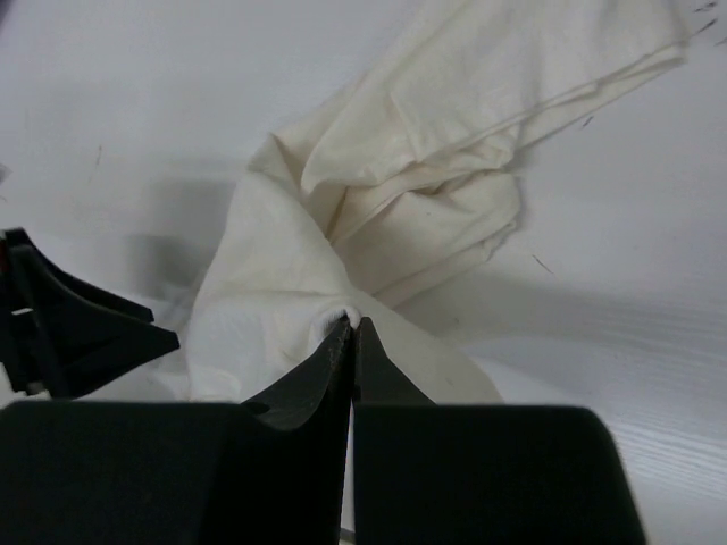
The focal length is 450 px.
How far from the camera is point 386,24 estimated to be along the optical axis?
0.330 m

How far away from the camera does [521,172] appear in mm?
308

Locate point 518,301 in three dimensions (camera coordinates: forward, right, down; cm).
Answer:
(31.6, 10.3, 2.3)

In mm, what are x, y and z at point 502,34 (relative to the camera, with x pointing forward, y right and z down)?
(298, 87, -158)

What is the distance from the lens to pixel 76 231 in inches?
17.75

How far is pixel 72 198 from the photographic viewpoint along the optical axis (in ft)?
1.475

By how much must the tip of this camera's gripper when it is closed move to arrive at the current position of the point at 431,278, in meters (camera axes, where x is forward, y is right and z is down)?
(0.176, 0.048, -0.012)

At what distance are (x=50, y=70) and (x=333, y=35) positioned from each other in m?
0.312

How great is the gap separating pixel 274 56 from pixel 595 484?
394mm

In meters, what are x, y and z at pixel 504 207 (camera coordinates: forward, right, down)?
(0.311, 0.092, -0.043)

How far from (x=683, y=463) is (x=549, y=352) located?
0.357 feet

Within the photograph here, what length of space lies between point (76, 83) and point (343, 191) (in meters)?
0.319

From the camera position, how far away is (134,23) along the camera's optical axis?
1.331ft

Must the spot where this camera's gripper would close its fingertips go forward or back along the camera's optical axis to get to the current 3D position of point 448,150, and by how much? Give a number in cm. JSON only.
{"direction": "forward", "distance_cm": 15.4}

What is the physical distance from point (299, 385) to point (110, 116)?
44.5 cm

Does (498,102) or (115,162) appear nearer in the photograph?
(498,102)

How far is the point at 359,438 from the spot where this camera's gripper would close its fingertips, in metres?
0.116

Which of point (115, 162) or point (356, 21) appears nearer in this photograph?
point (356, 21)

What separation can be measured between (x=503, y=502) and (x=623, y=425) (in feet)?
1.076

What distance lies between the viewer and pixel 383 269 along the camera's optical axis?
33.1 centimetres

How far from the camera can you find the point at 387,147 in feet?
0.998

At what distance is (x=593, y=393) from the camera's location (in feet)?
1.000

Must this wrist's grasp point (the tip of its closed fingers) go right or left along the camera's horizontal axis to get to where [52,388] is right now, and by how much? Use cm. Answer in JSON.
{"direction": "left", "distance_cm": 19.7}

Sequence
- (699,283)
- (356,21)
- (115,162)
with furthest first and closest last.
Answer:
(115,162), (356,21), (699,283)

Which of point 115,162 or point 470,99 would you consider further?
point 115,162

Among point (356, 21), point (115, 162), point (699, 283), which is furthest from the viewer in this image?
point (115, 162)

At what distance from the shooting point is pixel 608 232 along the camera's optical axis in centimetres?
29.4
